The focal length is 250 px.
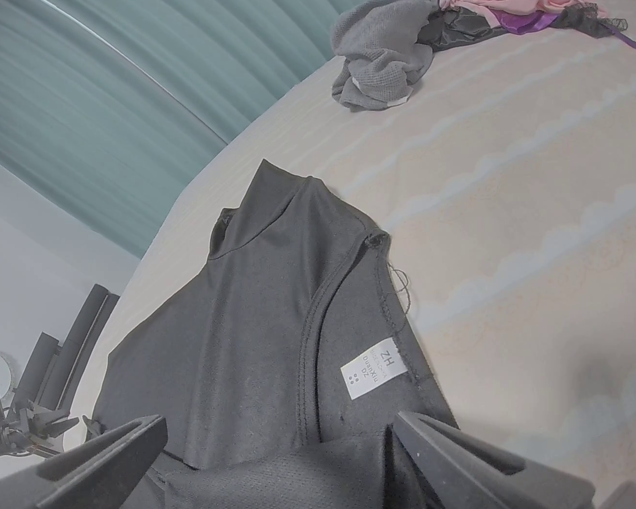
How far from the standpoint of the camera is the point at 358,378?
121mm

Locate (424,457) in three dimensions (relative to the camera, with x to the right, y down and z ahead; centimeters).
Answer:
(3.8, 6.4, 6.5)

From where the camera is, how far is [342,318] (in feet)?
0.505

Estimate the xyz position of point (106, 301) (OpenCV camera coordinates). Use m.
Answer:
(-1.929, 0.377, 1.770)

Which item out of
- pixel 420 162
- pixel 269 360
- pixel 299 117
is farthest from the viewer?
pixel 299 117

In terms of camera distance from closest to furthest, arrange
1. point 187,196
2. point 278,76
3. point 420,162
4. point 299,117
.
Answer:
point 420,162
point 299,117
point 187,196
point 278,76

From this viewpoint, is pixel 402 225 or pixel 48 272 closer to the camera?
pixel 402 225

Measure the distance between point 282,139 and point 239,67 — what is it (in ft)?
3.773

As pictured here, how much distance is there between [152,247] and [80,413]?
2.181 ft

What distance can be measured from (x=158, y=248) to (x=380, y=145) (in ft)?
2.623

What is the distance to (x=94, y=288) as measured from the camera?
1.727 metres

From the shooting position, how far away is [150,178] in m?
1.689

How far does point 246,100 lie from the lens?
54.29 inches

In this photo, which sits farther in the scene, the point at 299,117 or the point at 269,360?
the point at 299,117

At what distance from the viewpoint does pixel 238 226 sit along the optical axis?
31.7cm

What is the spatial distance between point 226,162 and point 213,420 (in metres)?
0.868

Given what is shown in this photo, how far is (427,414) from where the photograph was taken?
94 millimetres

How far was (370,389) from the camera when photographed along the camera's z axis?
0.114m

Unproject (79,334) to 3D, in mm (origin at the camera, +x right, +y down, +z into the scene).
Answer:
(-1974, 604, 1439)

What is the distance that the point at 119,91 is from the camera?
120.0 centimetres

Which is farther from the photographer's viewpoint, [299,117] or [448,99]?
[299,117]

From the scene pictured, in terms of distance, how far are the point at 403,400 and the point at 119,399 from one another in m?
0.425

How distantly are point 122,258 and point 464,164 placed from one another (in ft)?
9.482
